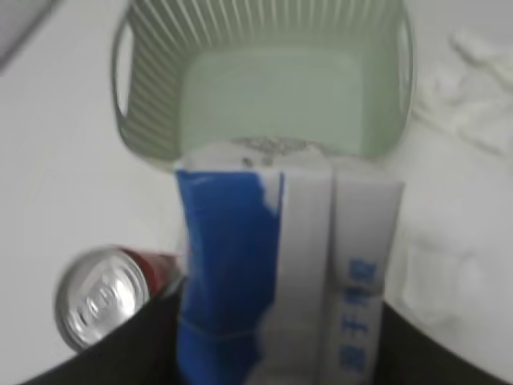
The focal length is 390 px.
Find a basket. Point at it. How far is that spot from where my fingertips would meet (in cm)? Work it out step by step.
Where the fingertips would meet: at (266, 287), depth ≈ 12.0 cm
Basket: at (317, 71), depth ≈ 39.3 cm
Forward = object depth − fingertip depth = 39.3 − 12.0 = 27.3 cm
Right of the fingertips ≈ 5.7 cm
Down from the fingertips ≈ -14.2 cm
Distance = √(forward² + right² + down²) = √(27.3² + 5.7² + (-14.2)²) = 31.3 cm
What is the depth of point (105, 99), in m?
0.411
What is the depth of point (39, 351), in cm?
35.5
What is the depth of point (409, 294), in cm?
33.2
